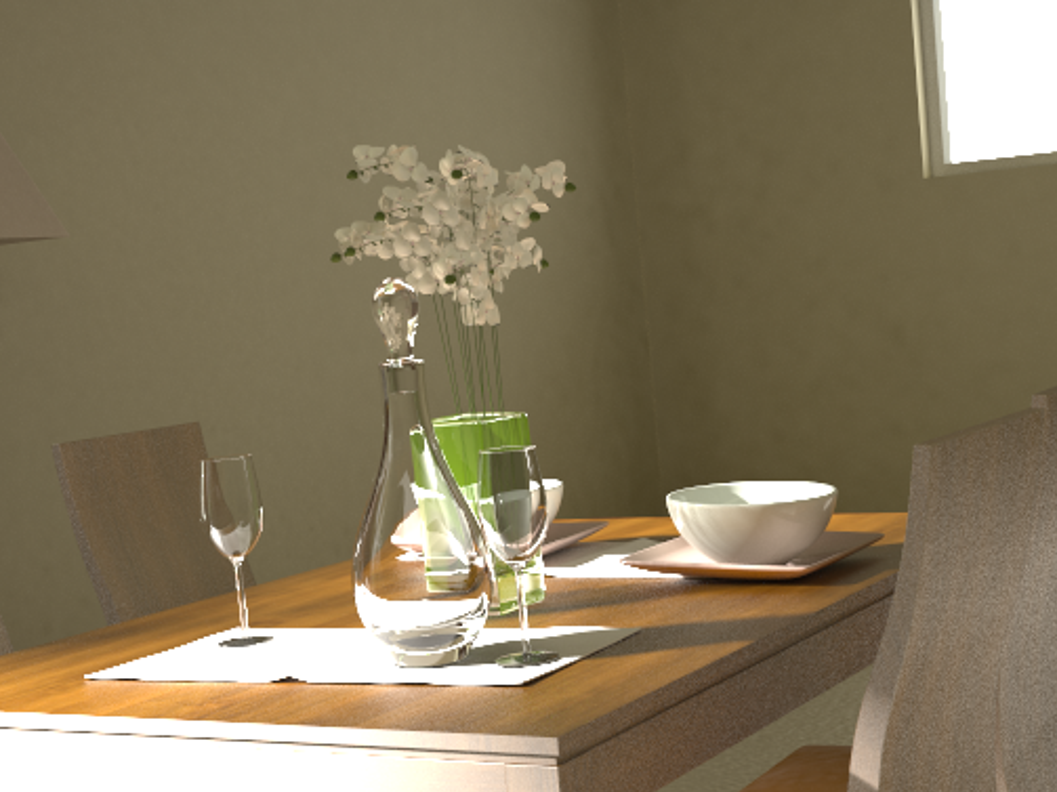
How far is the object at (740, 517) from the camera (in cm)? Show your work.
Endpoints: (666, 506), (836, 502)
Real size ~ 23.0 cm
Size in the image = sqrt((836 - 666)**2 + (506 - 502)**2) = 170 px
Focal length ~ 1860 px
Depth = focal length * real size / size in the image = 1860 * 23.0 / 170 = 251.6 cm
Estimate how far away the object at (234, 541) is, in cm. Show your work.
Endpoints: (230, 457), (241, 648)
Real size ~ 23.7 cm
Size in the image = sqrt((241 - 230)**2 + (648 - 457)**2) = 191 px
Depth = focal length * real size / size in the image = 1860 * 23.7 / 191 = 230.8 cm
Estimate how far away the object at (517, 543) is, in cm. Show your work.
Endpoints: (507, 446), (538, 664)
Real size ~ 23.9 cm
Size in the image = sqrt((538 - 507)**2 + (664 - 446)**2) = 220 px
Depth = focal length * real size / size in the image = 1860 * 23.9 / 220 = 202.1 cm
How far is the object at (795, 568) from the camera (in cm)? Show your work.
Endpoints: (624, 558), (859, 550)
Real size ~ 32.1 cm
Size in the image = sqrt((859 - 624)**2 + (558 - 550)**2) = 235 px
Depth = focal length * real size / size in the image = 1860 * 32.1 / 235 = 254.1 cm
